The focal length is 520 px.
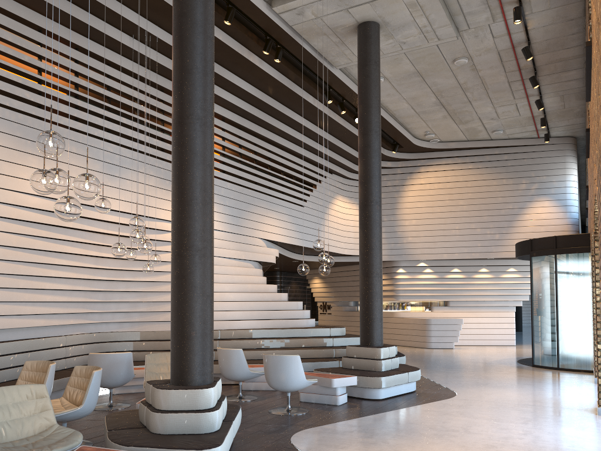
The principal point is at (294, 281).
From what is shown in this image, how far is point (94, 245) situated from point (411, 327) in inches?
426

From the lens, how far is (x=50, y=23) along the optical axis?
726cm

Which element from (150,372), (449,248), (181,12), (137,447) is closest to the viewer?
(137,447)

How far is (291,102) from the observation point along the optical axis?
11.3 meters

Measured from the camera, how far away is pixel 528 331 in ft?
80.4

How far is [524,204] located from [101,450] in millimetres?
14376

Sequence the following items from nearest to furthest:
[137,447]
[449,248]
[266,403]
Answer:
[137,447]
[266,403]
[449,248]

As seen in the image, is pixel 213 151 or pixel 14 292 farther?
pixel 14 292

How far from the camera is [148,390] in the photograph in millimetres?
4510

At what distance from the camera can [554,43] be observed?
9.48 metres

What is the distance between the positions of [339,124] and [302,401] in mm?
7725

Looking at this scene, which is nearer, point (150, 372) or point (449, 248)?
point (150, 372)

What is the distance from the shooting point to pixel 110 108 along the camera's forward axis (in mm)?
8221

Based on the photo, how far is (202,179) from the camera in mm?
4507

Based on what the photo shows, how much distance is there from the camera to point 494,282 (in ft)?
53.4

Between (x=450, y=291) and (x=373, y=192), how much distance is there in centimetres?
915

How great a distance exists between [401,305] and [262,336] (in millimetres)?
8393

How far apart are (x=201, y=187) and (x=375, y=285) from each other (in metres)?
4.42

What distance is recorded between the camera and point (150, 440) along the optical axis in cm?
402

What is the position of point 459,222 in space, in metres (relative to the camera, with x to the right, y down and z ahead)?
(4.96, -1.78, 15.57)

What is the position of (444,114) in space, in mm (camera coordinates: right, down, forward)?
(3785, -4217, 13050)

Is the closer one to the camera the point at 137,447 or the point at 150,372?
the point at 137,447

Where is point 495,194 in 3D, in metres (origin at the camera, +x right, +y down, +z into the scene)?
(5.95, -2.58, 15.31)
